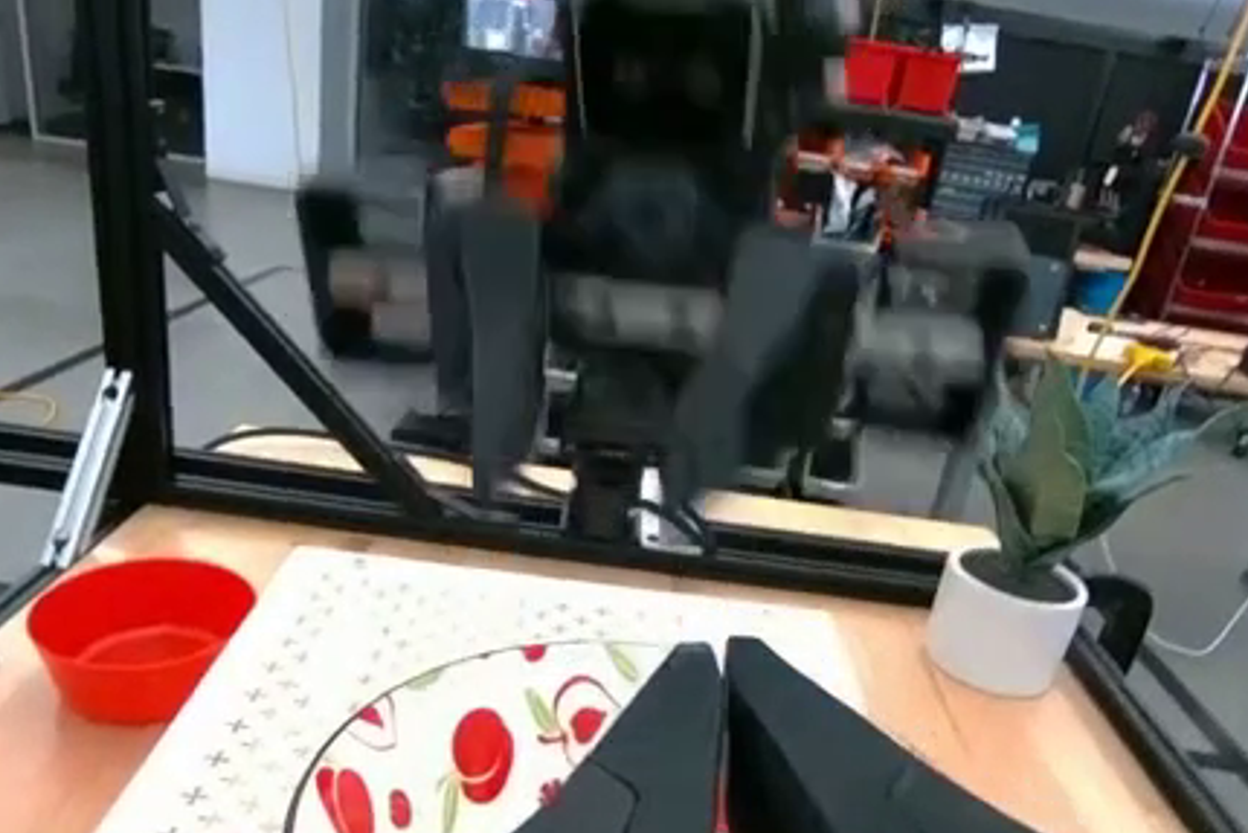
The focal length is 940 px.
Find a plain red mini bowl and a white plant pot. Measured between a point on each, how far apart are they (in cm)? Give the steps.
Plain red mini bowl: at (132, 625), depth ≈ 57.0 cm
White plant pot: at (1002, 637), depth ≈ 63.0 cm
Difference in the image plane ≈ 55.6 cm
Depth difference = 63.0 − 57.0 = 6.0 cm
Straight-line distance = √(difference in the image plane² + depth difference²) = √(55.6² + 6.0²) = 55.9 cm
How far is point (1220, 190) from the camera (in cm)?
415.2
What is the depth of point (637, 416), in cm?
24.2
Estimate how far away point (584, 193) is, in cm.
22.5
